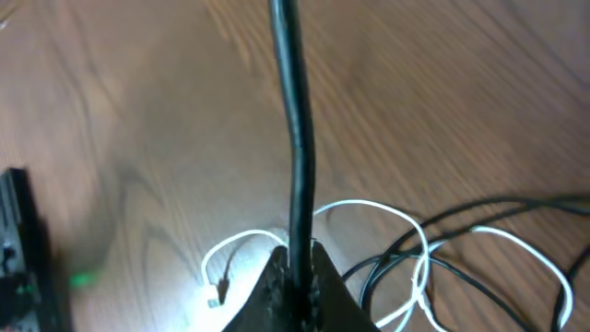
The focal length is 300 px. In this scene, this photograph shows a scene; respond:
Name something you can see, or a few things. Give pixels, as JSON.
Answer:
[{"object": "white cable", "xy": [371, 203]}, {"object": "black cable", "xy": [297, 138]}]

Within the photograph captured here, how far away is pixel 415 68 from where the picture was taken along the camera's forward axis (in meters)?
0.286

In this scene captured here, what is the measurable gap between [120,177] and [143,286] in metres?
0.145

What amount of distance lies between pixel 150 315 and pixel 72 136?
0.976 feet

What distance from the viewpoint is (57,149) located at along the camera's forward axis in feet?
1.493

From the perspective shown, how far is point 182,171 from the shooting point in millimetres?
360

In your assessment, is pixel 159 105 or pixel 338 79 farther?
pixel 159 105

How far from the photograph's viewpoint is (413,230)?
0.258 meters

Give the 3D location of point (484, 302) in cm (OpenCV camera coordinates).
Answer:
(14.9, 10.7, 23.0)

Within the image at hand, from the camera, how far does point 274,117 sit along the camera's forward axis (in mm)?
330

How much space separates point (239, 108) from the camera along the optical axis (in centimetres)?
35.0

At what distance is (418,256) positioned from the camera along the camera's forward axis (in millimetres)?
252

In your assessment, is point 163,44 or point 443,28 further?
point 163,44

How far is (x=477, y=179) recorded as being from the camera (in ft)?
0.816

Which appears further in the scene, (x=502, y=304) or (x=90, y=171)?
(x=90, y=171)

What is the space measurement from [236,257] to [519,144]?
0.278 meters

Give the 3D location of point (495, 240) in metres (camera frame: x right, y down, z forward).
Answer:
(0.162, 0.060, 0.236)

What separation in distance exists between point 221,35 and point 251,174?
7.55 inches
